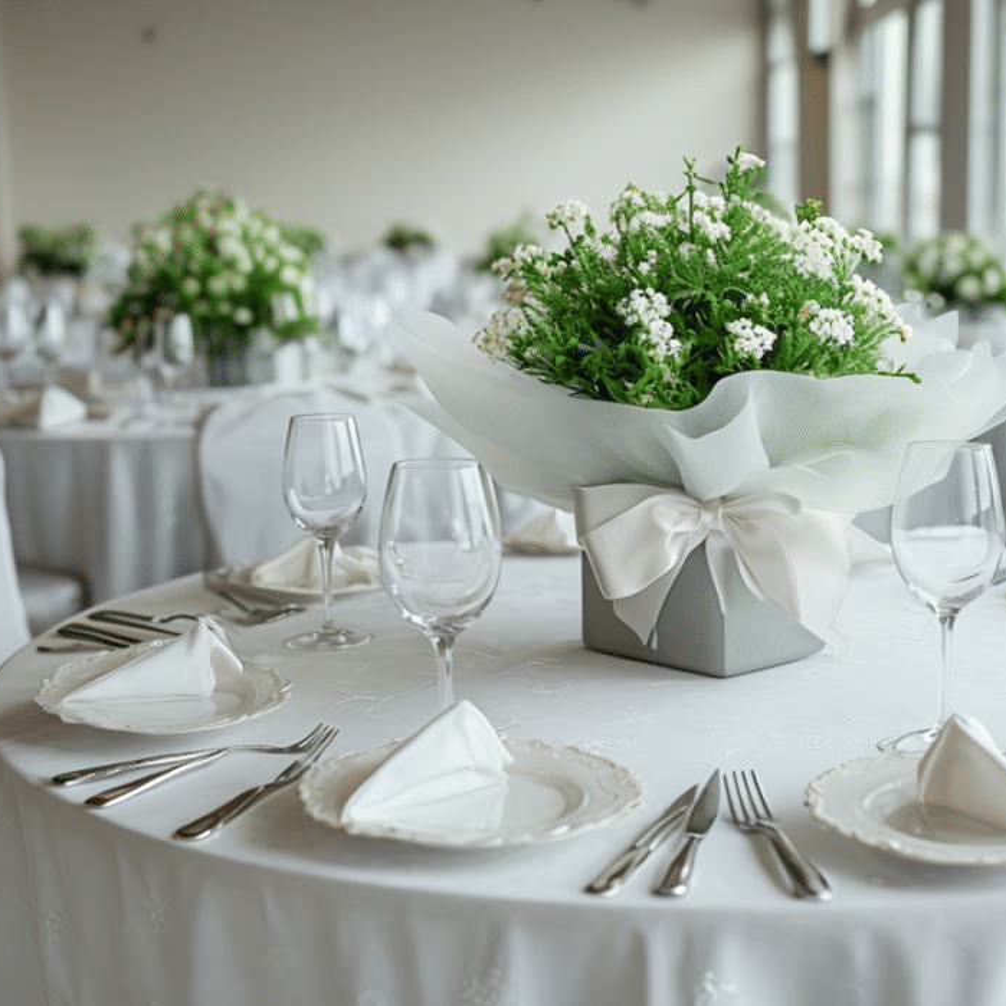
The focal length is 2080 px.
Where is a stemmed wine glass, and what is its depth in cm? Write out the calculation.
Location: (946, 546)
Edge pixels: (924, 749), (954, 442)
Size in the image = sqrt((954 - 924)^2 + (749 - 442)^2) = 308 px
Actual size ≈ 21.1 cm
Depth = focal length * actual size / size in the image = 2080 * 21.1 / 308 = 142.5 cm
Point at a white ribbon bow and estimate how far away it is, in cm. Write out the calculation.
Location: (727, 537)
Edge pixels: (577, 533), (851, 566)
Size in the image = sqrt((851 - 577)^2 + (566 - 533)^2) = 276 px
Actual size ≈ 21.5 cm
Depth = focal length * actual size / size in the image = 2080 * 21.5 / 276 = 162.0 cm
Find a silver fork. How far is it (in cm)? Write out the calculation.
Location: (179, 757)
Edge pixels: (52, 777), (327, 728)
Size in the image = sqrt((327 - 52)^2 + (777 - 728)^2) = 279 px
Actual size ≈ 19.1 cm
Depth = focal length * actual size / size in the image = 2080 * 19.1 / 279 = 142.4 cm
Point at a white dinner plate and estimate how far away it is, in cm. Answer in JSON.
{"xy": [969, 839], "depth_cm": 130.3}
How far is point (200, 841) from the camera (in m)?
1.328
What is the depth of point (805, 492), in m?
1.636
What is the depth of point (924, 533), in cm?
143.2
